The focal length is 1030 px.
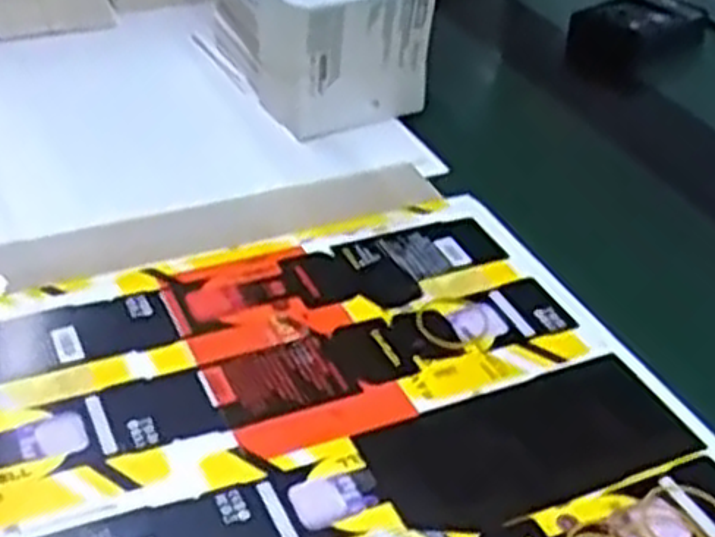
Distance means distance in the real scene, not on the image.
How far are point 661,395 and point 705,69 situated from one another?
20.11 inches

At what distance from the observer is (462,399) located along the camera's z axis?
23.95 inches

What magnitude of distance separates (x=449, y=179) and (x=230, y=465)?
364 millimetres

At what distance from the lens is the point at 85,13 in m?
1.02

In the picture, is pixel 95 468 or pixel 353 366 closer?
pixel 95 468

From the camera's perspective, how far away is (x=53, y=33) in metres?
1.00

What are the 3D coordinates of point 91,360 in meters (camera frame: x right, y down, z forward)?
(-0.161, 0.056, 0.615)

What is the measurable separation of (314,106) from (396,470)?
14.99 inches

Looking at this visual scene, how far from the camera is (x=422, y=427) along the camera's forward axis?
585 millimetres

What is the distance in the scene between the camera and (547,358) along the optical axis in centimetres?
64.3

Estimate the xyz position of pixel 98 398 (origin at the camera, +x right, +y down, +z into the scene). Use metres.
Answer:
(-0.150, 0.075, 0.587)

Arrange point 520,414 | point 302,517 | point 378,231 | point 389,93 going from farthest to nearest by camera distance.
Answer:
point 389,93, point 378,231, point 520,414, point 302,517

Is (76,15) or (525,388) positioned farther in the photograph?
(76,15)

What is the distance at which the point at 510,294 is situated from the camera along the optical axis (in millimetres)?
693

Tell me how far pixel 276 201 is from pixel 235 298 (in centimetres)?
13.8

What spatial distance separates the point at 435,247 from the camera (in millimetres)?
730

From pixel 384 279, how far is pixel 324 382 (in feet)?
0.36

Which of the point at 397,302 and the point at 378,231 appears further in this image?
the point at 378,231

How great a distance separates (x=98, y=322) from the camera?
0.65m

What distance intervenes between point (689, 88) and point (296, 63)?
40.7 cm

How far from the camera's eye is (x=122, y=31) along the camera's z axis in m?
1.03

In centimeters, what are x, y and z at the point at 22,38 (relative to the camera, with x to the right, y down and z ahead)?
(-32.5, -22.2, 98.5)

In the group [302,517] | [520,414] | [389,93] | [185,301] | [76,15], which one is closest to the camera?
[302,517]
